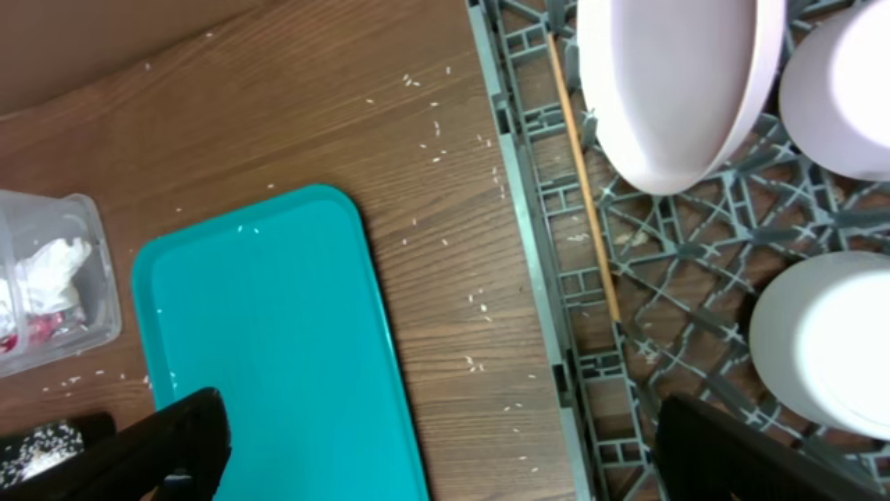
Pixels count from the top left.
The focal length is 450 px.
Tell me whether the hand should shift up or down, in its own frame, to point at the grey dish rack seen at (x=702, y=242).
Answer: Shift down.
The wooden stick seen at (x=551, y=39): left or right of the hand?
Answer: Right!
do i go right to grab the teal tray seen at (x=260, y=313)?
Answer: No
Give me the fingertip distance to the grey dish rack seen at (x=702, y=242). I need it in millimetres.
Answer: Looks like 333 mm.
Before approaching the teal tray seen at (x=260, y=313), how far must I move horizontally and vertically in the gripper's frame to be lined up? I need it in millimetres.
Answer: It's 197 mm to the left and 194 mm down in the gripper's frame.
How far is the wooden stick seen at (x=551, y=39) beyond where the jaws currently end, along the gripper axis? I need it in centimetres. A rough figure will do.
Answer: Close to 34 cm.
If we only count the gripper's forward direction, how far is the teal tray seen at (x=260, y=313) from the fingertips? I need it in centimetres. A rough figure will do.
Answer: 34 cm ahead.
